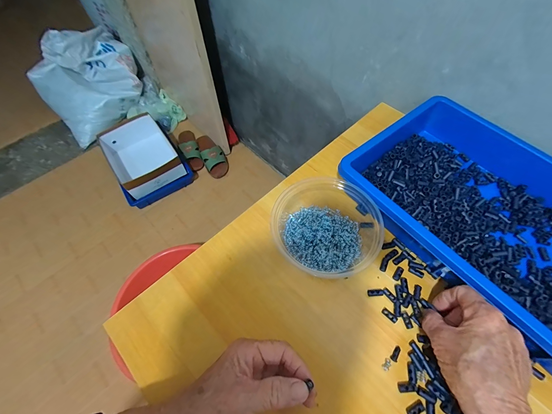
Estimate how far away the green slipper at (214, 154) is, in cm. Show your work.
Opposite edges: (202, 135), (223, 177)
True span across the view ≈ 19.0 cm
Apparent span = √((223 - 202)² + (177 - 135)²) = 47 px
Focal length ≈ 260 px
Depth = focal length × true span / apparent span = 260 × 19.0 / 47 = 105.1 cm
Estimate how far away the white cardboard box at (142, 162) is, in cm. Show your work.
Opposite edges: (124, 122), (159, 188)
True span across the view ≈ 29.4 cm
Apparent span = √((159 - 124)² + (188 - 122)²) = 75 px
Depth = focal length × true span / apparent span = 260 × 29.4 / 75 = 101.9 cm
